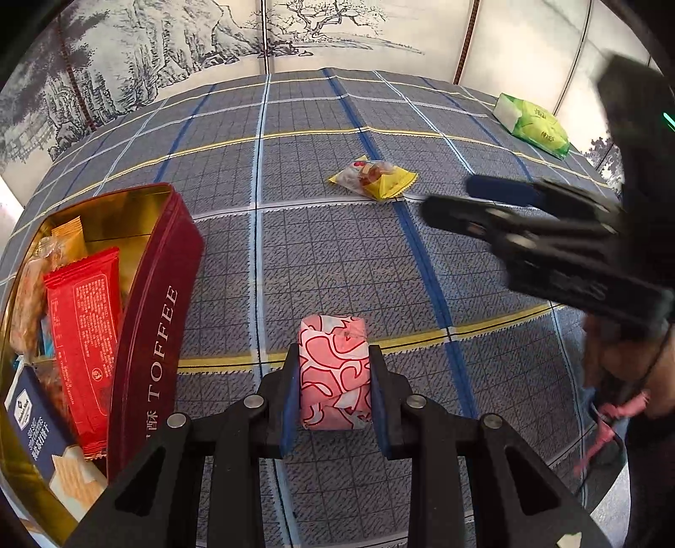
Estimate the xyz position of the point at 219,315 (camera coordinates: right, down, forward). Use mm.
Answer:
(-66, 16, 137)

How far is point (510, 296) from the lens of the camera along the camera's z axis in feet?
0.50

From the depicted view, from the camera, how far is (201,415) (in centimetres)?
11.1

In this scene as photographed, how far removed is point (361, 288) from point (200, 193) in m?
0.15

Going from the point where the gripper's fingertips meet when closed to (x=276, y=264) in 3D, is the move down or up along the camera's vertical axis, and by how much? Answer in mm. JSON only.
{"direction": "up", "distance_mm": 49}

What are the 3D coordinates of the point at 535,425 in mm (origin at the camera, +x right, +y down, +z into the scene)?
(126, 88, 110)

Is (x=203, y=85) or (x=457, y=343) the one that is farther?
(x=203, y=85)

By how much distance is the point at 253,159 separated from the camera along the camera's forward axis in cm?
20.7

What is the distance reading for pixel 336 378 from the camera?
9.9 centimetres

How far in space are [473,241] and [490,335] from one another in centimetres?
7.4

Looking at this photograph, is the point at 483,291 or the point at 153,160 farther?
the point at 153,160

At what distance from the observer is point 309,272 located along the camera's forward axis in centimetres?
15.4

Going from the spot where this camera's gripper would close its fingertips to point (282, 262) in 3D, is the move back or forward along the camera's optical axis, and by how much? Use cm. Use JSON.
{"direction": "forward", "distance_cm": 2.6}

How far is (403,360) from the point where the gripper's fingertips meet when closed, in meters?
0.04

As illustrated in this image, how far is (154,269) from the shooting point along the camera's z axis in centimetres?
10.2

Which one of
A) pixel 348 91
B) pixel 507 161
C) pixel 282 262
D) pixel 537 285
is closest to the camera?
pixel 537 285

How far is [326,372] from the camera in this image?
100 mm

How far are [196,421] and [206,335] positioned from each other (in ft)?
0.24

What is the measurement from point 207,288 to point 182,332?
31 millimetres

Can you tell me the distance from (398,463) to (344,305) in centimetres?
9.1

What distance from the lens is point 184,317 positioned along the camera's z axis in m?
0.13

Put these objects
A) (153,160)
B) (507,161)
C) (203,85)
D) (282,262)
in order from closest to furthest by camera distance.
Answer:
(282,262) → (153,160) → (507,161) → (203,85)

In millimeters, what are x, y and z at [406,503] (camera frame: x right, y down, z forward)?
(36, 110, 94)

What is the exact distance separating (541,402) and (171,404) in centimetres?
22.3

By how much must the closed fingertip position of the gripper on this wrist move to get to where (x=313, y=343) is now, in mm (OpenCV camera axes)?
(-9, -11, -23)

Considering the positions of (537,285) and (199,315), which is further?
(199,315)

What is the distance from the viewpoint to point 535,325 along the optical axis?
0.472 ft
